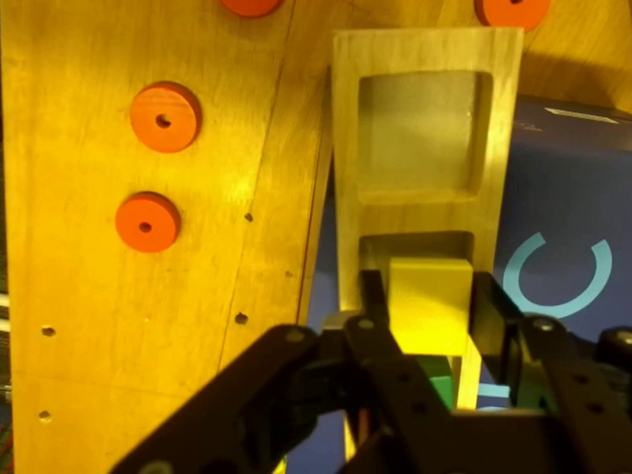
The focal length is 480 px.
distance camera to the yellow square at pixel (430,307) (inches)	6.5
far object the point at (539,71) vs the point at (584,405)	point at (539,71)
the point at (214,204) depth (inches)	12.0
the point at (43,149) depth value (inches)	11.3
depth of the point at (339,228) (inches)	6.4
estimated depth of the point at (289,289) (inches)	13.1
